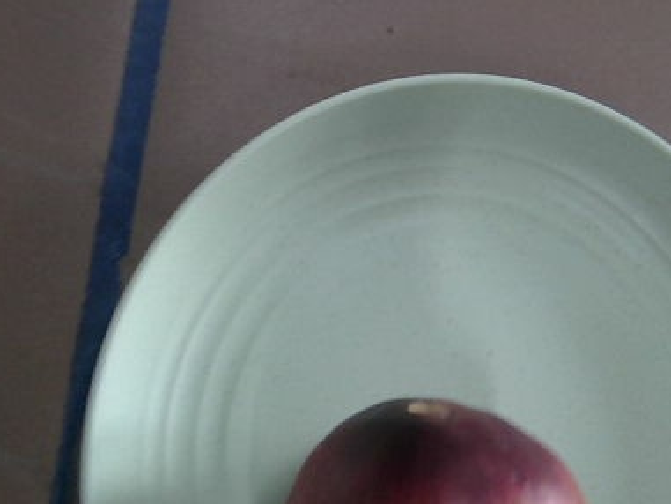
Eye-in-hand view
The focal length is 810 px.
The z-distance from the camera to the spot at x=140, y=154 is 0.244 metres.
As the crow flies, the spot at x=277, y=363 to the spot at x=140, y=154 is 0.075 metres.
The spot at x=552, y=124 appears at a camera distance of 0.256 metres.
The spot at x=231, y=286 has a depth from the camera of 0.233 metres.
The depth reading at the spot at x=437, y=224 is 0.257 metres.
